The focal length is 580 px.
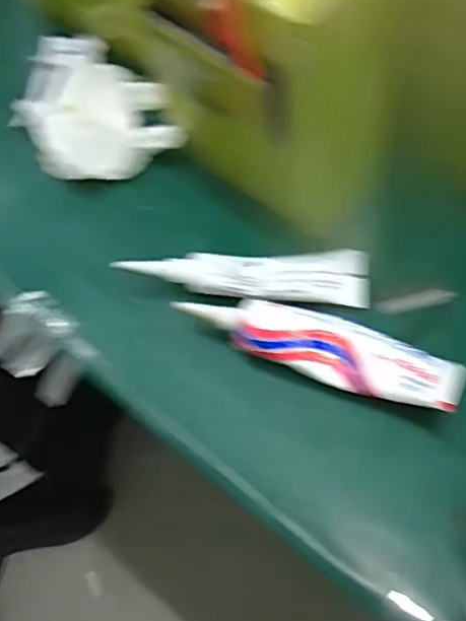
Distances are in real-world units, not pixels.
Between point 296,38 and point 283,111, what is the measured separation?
0.039m

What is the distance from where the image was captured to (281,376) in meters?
0.383

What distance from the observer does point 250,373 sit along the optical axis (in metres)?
0.387

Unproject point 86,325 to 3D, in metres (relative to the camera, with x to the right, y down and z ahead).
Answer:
(-0.097, 0.016, 0.427)

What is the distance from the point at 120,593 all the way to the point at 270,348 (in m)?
0.904

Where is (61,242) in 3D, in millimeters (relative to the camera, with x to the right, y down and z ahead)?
(-123, -42, 481)

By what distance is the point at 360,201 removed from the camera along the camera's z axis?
0.413m

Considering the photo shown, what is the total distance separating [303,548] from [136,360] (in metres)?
0.170

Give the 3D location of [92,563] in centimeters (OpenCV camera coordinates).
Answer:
(-26.6, 47.9, 106.7)

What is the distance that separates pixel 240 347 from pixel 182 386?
0.051m

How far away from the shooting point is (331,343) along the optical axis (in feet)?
1.160

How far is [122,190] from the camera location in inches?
19.57

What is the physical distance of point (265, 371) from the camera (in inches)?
15.22

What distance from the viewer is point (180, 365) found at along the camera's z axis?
401 millimetres

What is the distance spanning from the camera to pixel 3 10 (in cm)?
64.8

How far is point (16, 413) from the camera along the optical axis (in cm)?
61.5
